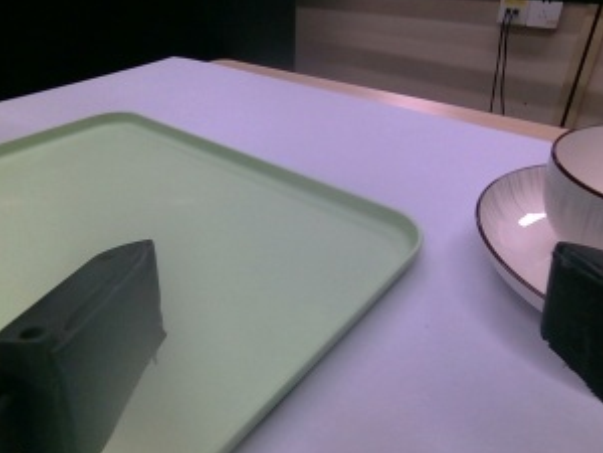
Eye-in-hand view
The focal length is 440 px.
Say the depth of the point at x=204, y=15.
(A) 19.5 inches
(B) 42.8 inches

B

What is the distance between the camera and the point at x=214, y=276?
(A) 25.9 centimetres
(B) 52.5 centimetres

A

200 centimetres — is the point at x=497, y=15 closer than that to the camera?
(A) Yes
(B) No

A

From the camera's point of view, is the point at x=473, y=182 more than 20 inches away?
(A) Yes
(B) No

B

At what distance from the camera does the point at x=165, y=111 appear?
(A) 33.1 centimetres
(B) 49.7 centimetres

B

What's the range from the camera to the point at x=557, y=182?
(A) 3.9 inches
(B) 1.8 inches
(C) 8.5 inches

C

